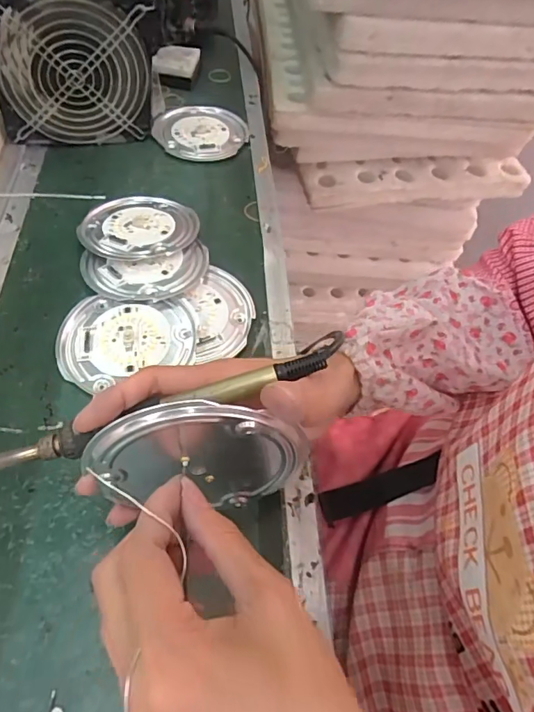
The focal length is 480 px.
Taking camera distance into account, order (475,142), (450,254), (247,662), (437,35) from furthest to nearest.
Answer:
(450,254), (475,142), (437,35), (247,662)

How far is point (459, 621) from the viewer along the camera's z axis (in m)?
0.32

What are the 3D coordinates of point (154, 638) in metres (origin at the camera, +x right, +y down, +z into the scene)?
(-0.038, 0.091, 0.161)

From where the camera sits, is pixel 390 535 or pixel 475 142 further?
pixel 475 142

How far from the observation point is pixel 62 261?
0.39 m

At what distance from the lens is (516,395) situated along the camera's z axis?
11.01 inches

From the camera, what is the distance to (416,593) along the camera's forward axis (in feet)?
1.19

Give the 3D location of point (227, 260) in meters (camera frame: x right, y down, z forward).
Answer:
(-0.038, -0.088, 0.423)

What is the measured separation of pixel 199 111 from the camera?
54.7 centimetres

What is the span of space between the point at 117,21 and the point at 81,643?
18.77 inches

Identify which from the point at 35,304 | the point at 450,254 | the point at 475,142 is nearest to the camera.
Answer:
the point at 35,304

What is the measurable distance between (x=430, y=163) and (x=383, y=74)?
0.24 meters

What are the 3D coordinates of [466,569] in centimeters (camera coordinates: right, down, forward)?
(10.3, 11.1, 28.4)

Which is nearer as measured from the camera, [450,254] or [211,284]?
[211,284]

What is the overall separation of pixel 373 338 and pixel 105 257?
0.23 metres

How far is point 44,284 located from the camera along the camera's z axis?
1.246ft

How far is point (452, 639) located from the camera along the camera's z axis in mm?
330

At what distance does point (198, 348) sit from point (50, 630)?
0.20 meters

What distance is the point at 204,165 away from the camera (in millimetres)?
501

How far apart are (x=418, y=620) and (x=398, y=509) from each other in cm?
7.7

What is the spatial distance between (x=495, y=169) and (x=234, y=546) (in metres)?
0.83

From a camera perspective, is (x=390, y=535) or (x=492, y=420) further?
(x=390, y=535)

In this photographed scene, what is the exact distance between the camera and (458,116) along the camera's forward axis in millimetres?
664
